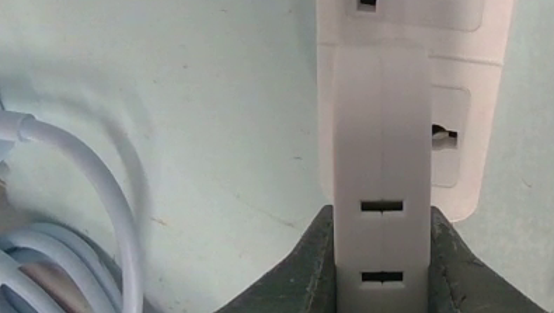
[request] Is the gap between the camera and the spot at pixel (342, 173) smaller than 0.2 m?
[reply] Yes.
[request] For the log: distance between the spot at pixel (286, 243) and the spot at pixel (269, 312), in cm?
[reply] About 16.4 cm.
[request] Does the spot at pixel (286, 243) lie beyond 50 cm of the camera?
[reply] No.
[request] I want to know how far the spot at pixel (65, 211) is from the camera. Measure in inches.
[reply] About 10.6 in.
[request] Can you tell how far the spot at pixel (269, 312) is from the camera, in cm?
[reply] About 8.4 cm.
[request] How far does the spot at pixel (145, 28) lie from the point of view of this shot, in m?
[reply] About 0.205 m.
